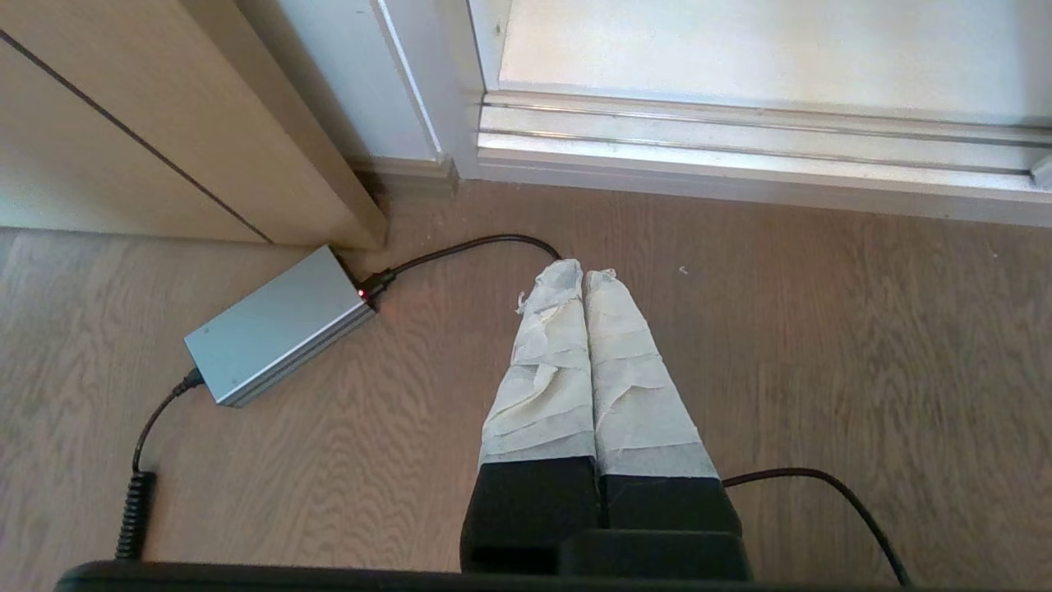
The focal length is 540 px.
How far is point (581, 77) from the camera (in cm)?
72.9
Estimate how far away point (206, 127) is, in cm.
46.1
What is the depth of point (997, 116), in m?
0.68
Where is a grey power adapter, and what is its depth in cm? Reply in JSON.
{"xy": [272, 331], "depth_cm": 66.5}
